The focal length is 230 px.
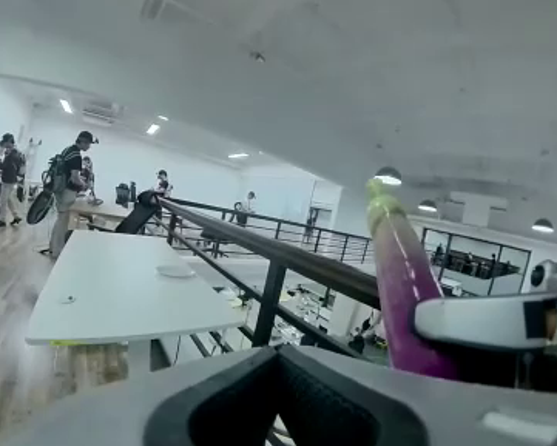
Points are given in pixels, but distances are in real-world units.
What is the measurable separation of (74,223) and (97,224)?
228 millimetres

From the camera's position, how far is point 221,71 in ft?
10.102

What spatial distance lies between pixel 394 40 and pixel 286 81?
5.642ft

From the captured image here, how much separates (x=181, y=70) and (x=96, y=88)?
1149mm

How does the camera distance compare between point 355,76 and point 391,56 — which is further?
point 355,76

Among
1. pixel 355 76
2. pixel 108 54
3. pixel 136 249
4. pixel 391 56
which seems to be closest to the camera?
pixel 136 249

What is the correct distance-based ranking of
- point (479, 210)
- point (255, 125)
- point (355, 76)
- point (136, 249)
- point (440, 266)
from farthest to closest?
point (440, 266), point (479, 210), point (255, 125), point (355, 76), point (136, 249)

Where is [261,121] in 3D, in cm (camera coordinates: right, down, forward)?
(-29.3, -177.7, 389.6)

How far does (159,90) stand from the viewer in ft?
9.265

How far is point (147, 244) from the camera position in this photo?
1330 mm

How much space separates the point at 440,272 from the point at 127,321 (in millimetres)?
8807

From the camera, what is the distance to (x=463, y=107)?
10.466 ft

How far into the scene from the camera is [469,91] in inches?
111.03

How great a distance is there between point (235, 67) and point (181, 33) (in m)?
0.899

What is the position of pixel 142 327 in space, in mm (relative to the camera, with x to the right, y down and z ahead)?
(-362, 275, 530)

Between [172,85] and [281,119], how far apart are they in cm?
191.4

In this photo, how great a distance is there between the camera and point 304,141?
4535mm

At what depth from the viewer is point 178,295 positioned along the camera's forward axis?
2.497ft

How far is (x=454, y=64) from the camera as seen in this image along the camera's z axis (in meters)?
2.479

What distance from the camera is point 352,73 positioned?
10.816 feet

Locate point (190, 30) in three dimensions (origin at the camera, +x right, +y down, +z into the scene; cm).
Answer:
(-116.8, -261.5, 255.4)

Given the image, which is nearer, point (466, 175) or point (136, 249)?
point (136, 249)

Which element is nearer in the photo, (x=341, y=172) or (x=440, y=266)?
(x=341, y=172)
